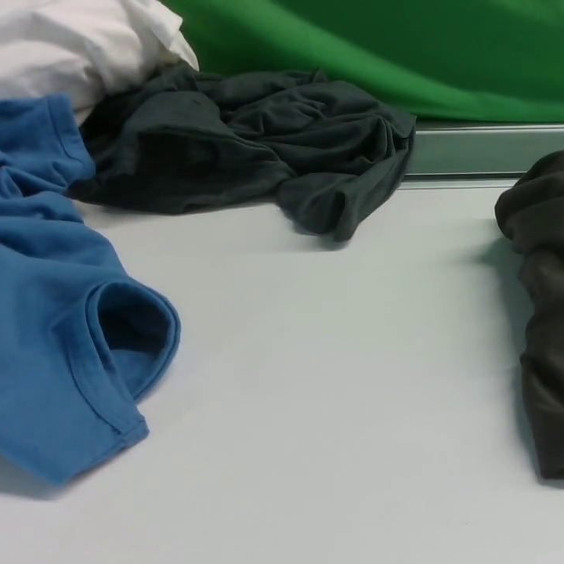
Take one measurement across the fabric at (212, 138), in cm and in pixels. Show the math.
Physical size: about 23.2 cm
Edges: (89, 120), (405, 167)
Size in pixels = sqrt((405 - 89)^2 + (167 - 120)^2) = 319 px
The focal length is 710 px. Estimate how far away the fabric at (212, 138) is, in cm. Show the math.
Depth = focal length * physical size / size in pixels = 710 * 23.2 / 319 = 51.6 cm
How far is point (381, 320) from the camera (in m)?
0.400
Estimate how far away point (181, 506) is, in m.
0.292
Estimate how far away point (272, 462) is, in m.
0.313
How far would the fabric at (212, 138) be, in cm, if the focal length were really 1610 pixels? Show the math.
Depth = focal length * physical size / size in pixels = 1610 * 23.2 / 319 = 117.1 cm
